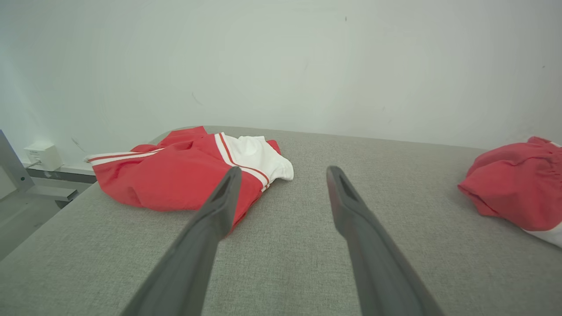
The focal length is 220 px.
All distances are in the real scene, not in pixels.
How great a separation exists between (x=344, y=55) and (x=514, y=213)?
18.48 inches

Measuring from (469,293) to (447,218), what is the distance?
0.094 meters

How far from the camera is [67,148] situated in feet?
2.314

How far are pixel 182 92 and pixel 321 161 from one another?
18.74 inches

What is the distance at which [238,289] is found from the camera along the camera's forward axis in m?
0.182

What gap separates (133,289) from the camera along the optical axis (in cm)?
17.7

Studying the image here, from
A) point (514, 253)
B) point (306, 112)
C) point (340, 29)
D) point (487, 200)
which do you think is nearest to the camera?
point (514, 253)

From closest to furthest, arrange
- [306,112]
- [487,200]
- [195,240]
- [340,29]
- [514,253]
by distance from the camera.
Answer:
[195,240] → [514,253] → [487,200] → [340,29] → [306,112]

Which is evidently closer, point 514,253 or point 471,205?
point 514,253

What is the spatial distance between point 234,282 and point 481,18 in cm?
76.0

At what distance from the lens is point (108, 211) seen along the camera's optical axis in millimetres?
249

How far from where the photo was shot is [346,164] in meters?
0.344

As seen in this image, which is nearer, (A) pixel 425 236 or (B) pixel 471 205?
(A) pixel 425 236

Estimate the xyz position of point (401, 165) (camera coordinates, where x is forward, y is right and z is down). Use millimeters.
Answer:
(357, 203, -3)

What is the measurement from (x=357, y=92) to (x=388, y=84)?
0.270 ft

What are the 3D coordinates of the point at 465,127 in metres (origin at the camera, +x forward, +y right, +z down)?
(0.610, 0.545, -0.117)

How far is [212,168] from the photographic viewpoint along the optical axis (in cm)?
24.1

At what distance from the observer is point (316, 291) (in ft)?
0.606

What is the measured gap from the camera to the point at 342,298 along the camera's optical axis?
0.181 meters

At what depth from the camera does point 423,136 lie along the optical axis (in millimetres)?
630

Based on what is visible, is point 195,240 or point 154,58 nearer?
point 195,240

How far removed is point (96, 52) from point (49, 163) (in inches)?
17.47

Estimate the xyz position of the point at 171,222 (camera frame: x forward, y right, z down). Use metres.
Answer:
(0.235, -0.125, 0.062)
